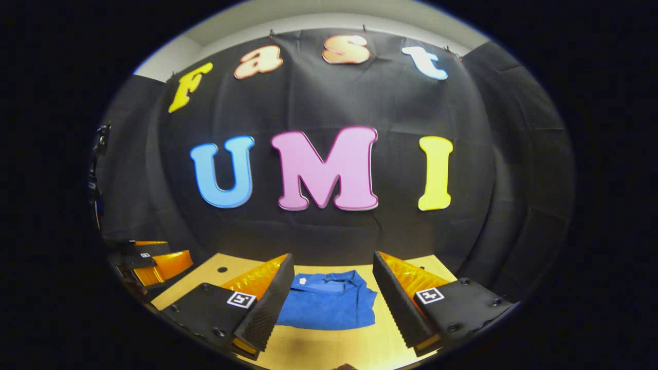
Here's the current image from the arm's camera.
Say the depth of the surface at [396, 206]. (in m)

approx. 0.547 m

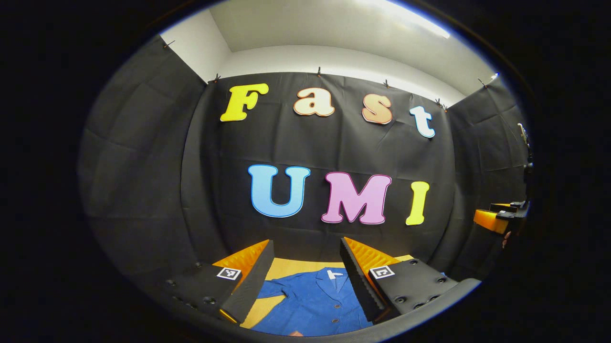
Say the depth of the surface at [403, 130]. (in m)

approx. 0.735 m

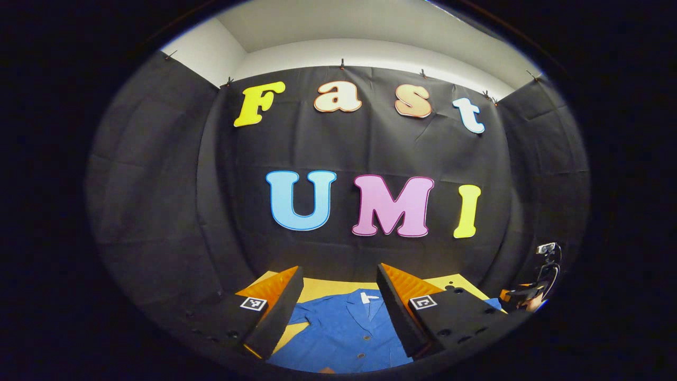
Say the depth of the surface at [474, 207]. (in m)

approx. 0.647 m

